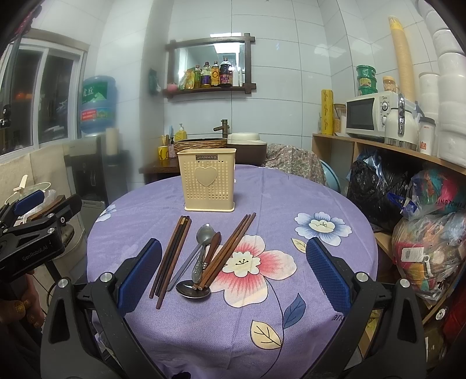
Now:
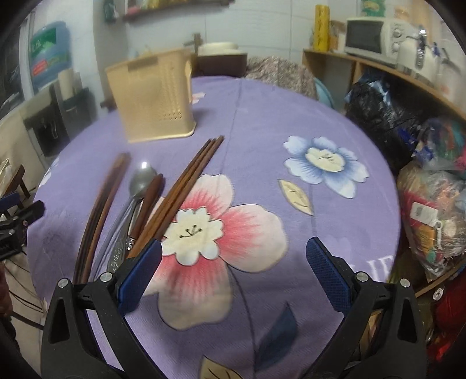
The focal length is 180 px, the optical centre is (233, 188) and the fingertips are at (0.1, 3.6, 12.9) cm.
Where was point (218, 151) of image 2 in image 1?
[253, 222]
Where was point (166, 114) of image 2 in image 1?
[217, 194]
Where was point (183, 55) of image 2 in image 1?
[234, 155]
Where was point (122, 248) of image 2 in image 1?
[200, 267]
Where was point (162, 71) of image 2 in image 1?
[219, 164]
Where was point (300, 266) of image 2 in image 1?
[304, 277]
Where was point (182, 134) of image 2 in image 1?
[226, 210]
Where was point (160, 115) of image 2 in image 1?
[213, 195]
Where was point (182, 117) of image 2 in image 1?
[228, 198]
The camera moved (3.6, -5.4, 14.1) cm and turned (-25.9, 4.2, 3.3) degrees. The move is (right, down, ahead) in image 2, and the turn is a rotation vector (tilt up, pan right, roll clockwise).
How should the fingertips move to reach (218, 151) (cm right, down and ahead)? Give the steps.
Same point in image 1: (253, 222)
Lens distortion: small
Corrected for the turn = (253, 222) rotated by (25.9, -4.2, -3.3) degrees = (239, 138)
Shift in x = 239 - 218 = 21 px
Pixels from centre = 239 - 233 = 6 px
Depth = (focal length * move right - pixels from centre * move ahead) / shift = (180 * 3.6 - 6 * 14.1) / 21 = (648 - 84.6) / 21 = 563.4 / 21 = 26.8 cm
Right of the camera = (x - centre x) * depth / focal length = (218 - 233) * 26.8 / 180 = -2.2 cm
Down from the camera = (y - centre y) * depth / focal length = (151 - 188) * 26.8 / 180 = -5.5 cm
Offset = (right, down, depth) - fingertips = (-2.2, -5.5, 26.8) - (0.1, 3.6, 12.9) = (-2.3, -9.1, 13.9) cm
Between the fingers? no
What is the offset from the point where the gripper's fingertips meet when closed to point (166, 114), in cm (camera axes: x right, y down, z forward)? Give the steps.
Same point in image 1: (217, 194)
Lens distortion: too large to triangulate
Depth: about 26.5 cm
Right of the camera: about -11.2 cm
Down from the camera: about -12.2 cm
Offset = (right, down, depth) - fingertips = (-11.2, -12.2, 26.5) - (0.1, 3.6, 12.9) = (-11.3, -15.8, 13.6) cm
Between the fingers? no
